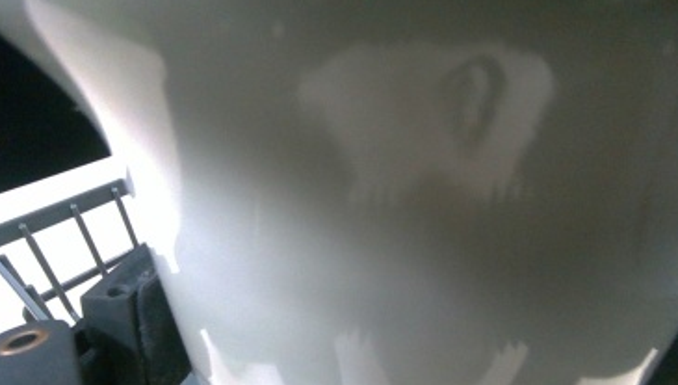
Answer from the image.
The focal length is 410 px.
Operator: From the camera's viewpoint, is pixel (49, 291) closer in than pixel (136, 283)?
Robot: Nope.
Operator: How far is pixel (136, 283) away from pixel (160, 343)?
Robot: 0.011 m.
Operator: Estimate how far from the lens pixel (112, 343) is.
Robot: 0.067 m.
Operator: From where this photo was taken, how far away is pixel (99, 188)?
Robot: 0.200 m.
Operator: Which one is more in the foreground, pixel (88, 235) or pixel (160, 343)?
Robot: Pixel (160, 343).
Operator: Find the real distance, not the image one, between pixel (140, 358) and pixel (88, 235).
Robot: 0.165 m.
